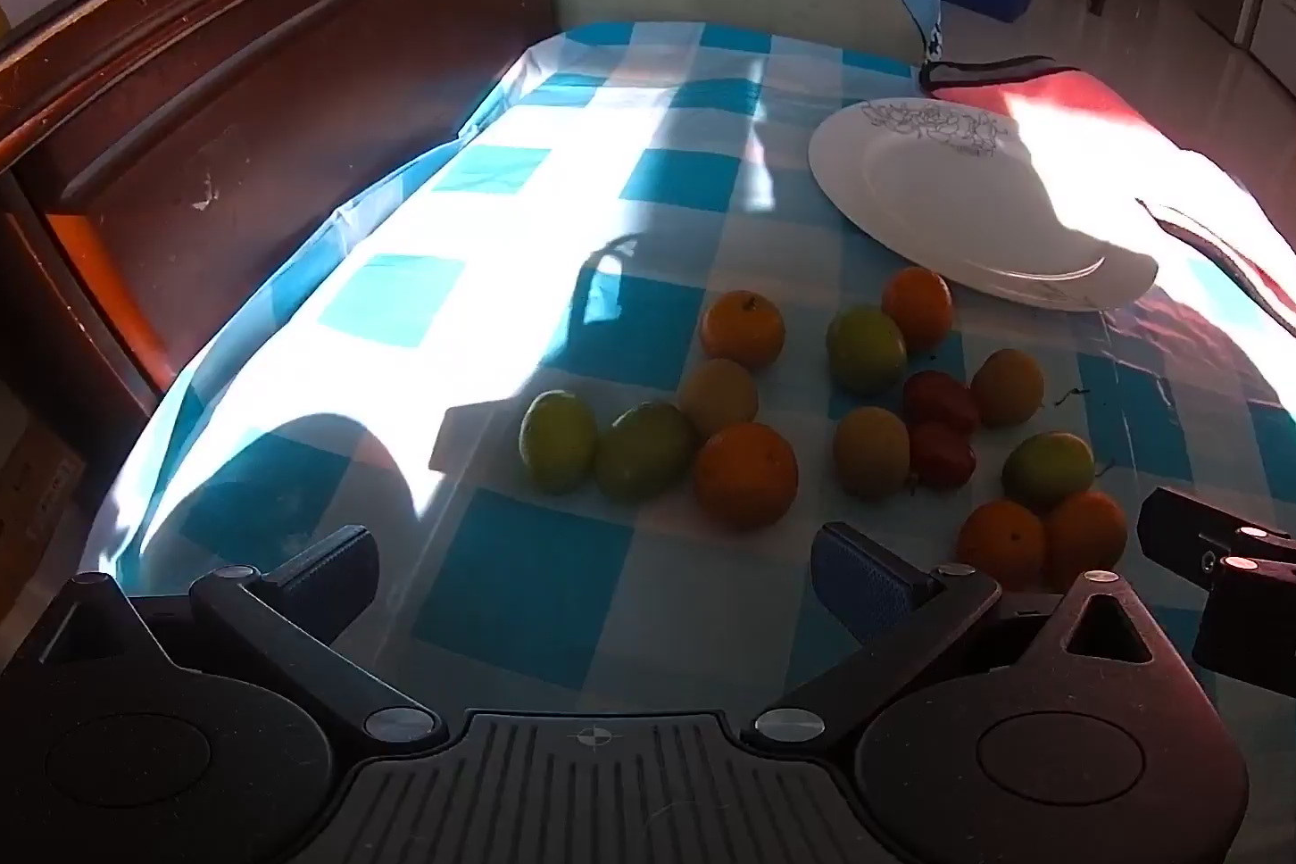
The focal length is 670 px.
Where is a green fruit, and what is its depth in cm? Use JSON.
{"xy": [558, 428], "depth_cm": 21.0}
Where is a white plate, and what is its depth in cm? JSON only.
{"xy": [944, 182], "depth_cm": 31.6}
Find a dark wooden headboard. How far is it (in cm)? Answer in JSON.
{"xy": [102, 195], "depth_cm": 18.4}
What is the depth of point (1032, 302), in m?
0.234
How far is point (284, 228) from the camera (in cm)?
28.6
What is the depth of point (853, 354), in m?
0.223
